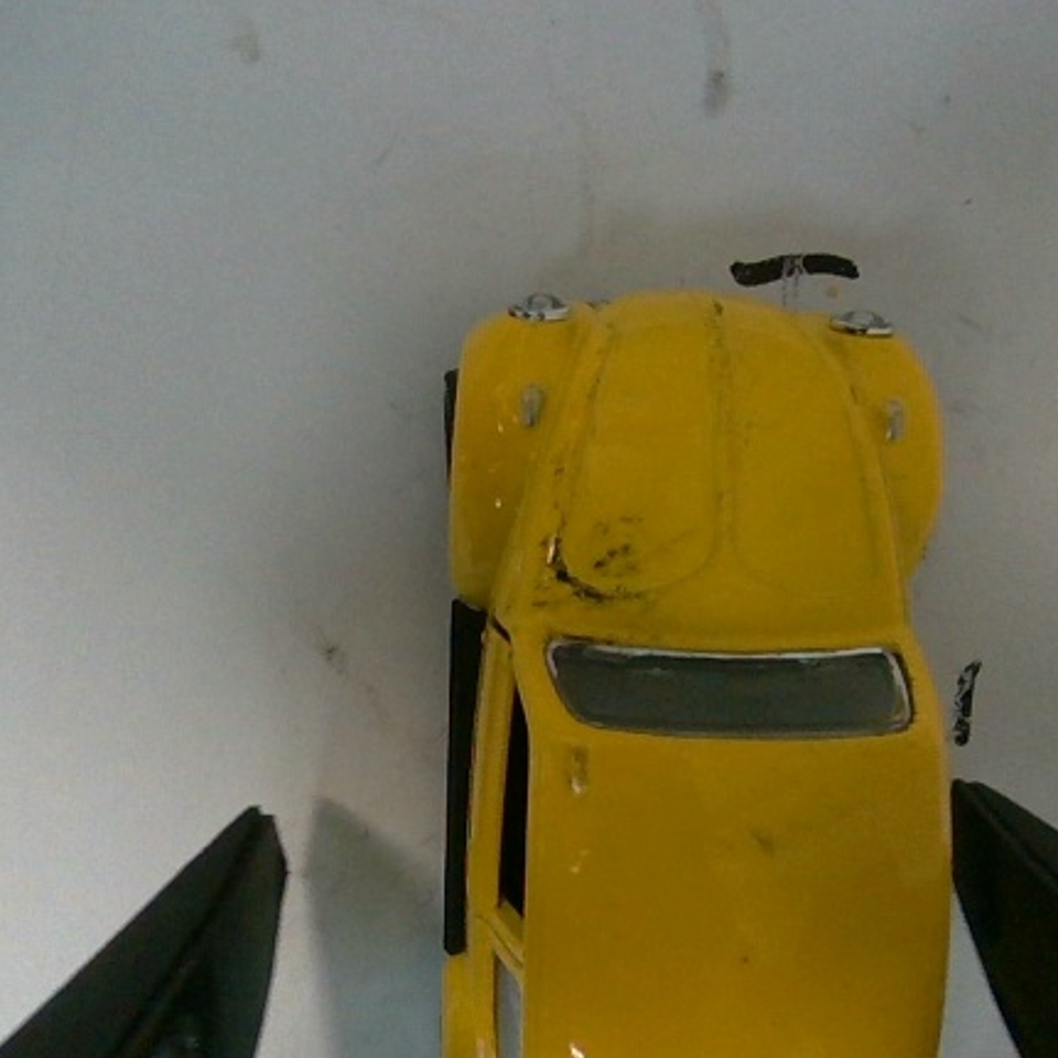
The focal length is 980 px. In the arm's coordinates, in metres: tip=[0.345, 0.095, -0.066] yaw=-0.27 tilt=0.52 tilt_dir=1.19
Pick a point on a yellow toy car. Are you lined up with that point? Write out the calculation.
Yellow toy car: pixel (698, 862)
Going straight down, the gripper lands at: (566, 817)
Gap right in the image: about 0.007 m
Gap up in the image: about 0.001 m
Image right, in the arm's axes = (cos(yaw), sin(yaw)) = (cos(-0.27), sin(-0.27)) = (0.964, -0.267)
Image up, in the arm's axes = (-sin(yaw), cos(yaw)) = (0.267, 0.964)
Move = gap right * image right + gap up * image up = 0.007 * (0.964, -0.267) + 0.001 * (0.267, 0.964) = (0.007, -0.001) m
Goal = tip + move = (0.345, 0.095) + (0.007, -0.001) = (0.352, 0.094) m
Length of the move = sqrt(0.007^2 + (-0.001)^2) = 0.007 m
Lined up (within 0.02 m)? 0.007 < 0.02, so yes
